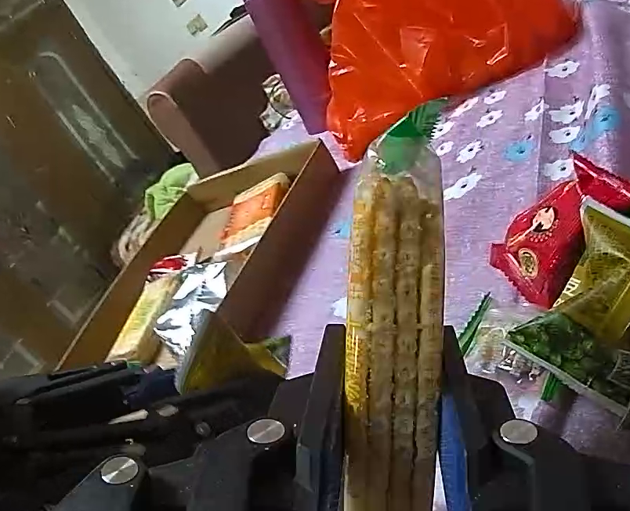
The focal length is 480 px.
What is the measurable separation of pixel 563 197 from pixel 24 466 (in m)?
0.224

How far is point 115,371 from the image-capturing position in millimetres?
205

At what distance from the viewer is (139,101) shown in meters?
3.353

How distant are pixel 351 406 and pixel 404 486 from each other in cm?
2.2

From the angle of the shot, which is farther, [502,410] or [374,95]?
[374,95]

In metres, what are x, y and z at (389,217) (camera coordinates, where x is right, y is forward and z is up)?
(0.014, 0.093, 0.007)

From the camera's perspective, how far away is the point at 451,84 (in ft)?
1.247

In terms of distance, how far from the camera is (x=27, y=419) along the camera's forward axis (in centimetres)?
16.1

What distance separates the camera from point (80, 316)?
3023mm

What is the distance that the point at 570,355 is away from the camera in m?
0.142

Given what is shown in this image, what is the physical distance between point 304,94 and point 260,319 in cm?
30.0

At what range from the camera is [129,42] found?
2966mm

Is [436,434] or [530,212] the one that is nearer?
[436,434]

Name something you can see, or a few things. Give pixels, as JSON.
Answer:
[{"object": "clear cracker pack", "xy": [395, 284]}]

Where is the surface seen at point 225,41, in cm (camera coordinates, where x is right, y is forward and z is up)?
(-32.3, 150.6, 71.7)

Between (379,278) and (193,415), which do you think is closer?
(379,278)

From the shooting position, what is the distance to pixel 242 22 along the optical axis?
1567mm

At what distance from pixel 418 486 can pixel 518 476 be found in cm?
2.9
